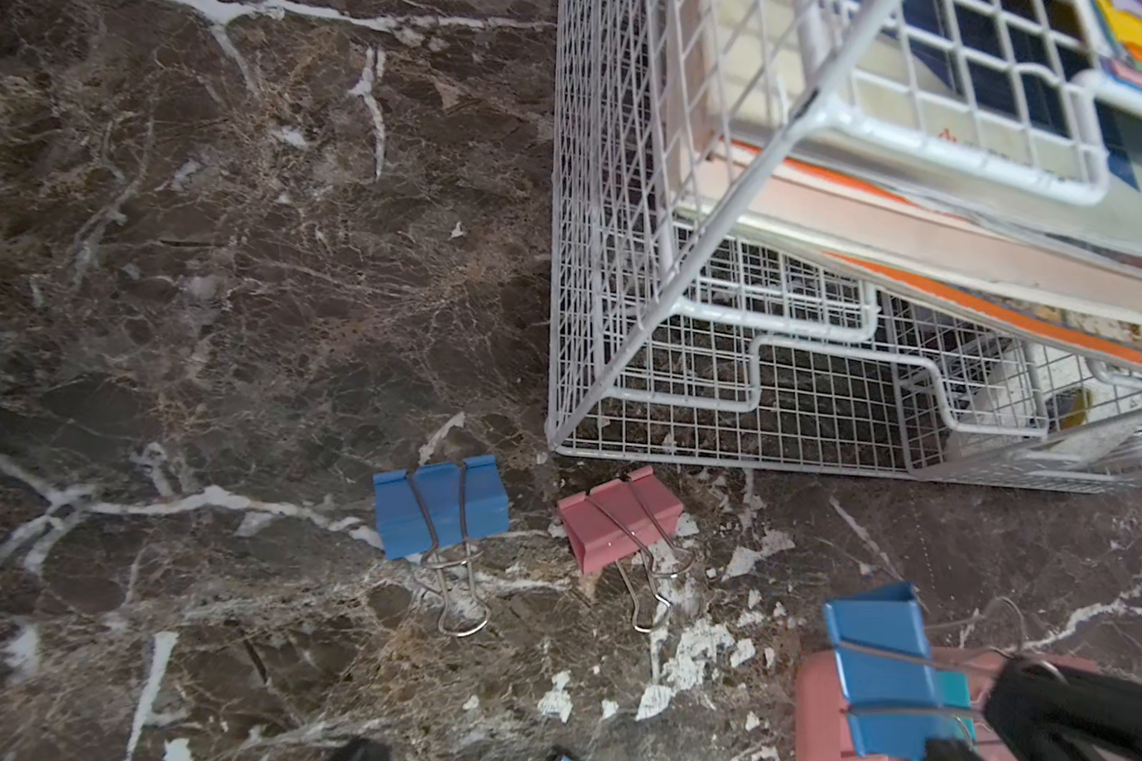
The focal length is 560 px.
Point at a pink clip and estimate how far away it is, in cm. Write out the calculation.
Location: (598, 539)
Endpoints: (569, 539), (676, 497)
Span in pixels = √((676 - 569)² + (539 - 497)²) = 115 px
Physical span ≈ 5.2 cm
Depth = focal length · physical span / span in pixels = 560 · 5.2 / 115 = 25.3 cm
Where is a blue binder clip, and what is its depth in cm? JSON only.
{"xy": [437, 504], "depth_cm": 22.3}
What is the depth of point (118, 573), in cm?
20.1
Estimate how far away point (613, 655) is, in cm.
25.4
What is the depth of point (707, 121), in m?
0.114
